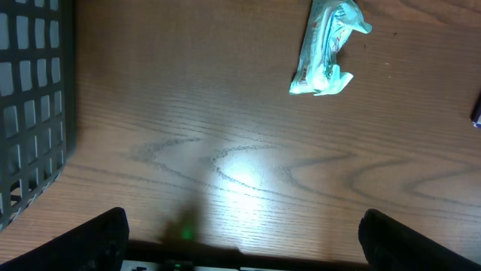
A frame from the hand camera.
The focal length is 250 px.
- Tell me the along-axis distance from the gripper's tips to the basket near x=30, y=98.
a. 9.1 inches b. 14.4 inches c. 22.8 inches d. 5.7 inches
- d. 5.7 inches
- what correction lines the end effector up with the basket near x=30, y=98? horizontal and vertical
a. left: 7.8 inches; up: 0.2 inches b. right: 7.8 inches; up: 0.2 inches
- a. left: 7.8 inches; up: 0.2 inches
